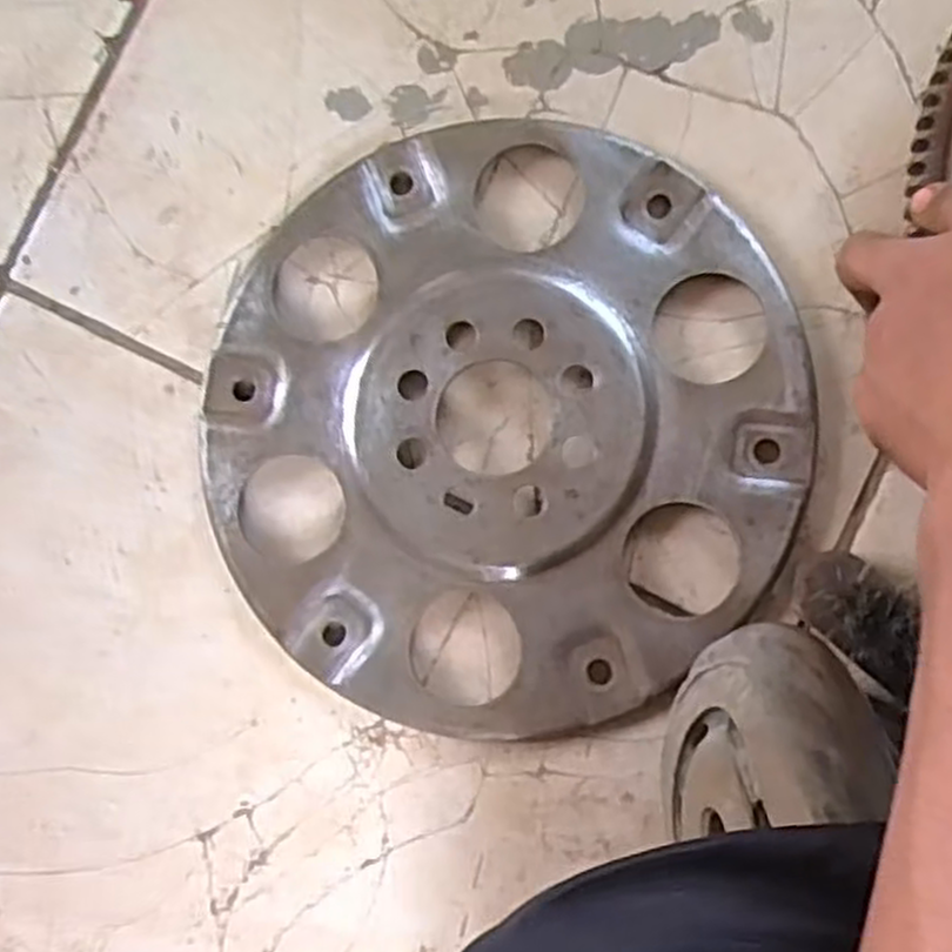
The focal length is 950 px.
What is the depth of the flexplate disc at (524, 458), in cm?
40.6
